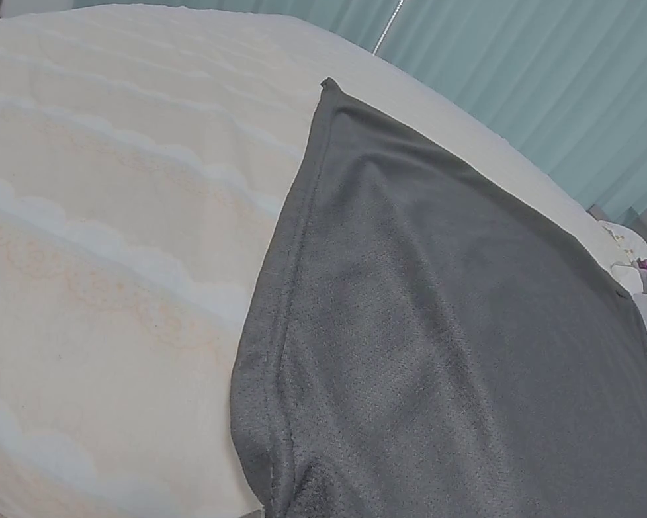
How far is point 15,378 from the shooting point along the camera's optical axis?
0.242 feet

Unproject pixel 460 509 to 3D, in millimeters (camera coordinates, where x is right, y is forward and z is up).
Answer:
(57, 107, -93)

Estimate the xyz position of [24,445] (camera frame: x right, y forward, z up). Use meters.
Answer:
(-0.088, 0.067, -0.051)

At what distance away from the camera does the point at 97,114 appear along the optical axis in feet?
0.58

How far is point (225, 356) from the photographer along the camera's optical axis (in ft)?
0.36

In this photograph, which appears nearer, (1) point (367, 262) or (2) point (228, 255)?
(2) point (228, 255)

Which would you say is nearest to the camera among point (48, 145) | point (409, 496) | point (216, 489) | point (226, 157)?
point (216, 489)

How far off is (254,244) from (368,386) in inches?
3.12

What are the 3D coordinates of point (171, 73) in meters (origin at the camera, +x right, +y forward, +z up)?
(-0.124, 0.273, 0.167)

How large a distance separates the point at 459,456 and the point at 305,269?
10.5cm

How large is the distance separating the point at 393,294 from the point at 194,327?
0.10 metres

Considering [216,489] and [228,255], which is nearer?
[216,489]

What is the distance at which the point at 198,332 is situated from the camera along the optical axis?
11.0 cm

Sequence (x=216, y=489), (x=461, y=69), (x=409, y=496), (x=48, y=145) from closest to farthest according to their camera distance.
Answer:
(x=216, y=489) → (x=409, y=496) → (x=48, y=145) → (x=461, y=69)

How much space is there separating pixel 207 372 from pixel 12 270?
0.08m

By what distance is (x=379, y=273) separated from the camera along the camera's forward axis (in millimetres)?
179

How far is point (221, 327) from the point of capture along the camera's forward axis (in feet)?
0.38

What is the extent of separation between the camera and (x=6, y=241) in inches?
3.81

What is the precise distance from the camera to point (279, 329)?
12.4 centimetres

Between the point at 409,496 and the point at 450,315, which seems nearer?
the point at 409,496

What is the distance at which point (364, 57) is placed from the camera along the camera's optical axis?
975mm

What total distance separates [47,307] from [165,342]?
0.04 m

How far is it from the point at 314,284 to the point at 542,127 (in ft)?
5.88
